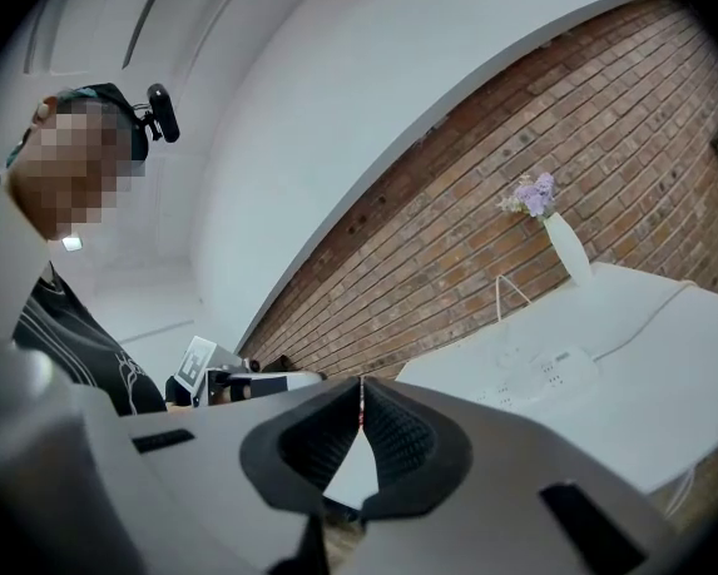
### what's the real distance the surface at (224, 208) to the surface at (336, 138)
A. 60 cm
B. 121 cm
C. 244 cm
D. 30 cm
B

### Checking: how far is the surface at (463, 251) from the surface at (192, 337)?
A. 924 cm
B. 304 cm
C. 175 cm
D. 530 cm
B

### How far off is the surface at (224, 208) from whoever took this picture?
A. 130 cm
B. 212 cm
A

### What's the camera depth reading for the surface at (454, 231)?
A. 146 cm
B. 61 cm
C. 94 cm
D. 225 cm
B

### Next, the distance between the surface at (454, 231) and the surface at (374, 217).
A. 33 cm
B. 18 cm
A

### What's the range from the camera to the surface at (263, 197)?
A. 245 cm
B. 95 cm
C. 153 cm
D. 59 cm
B

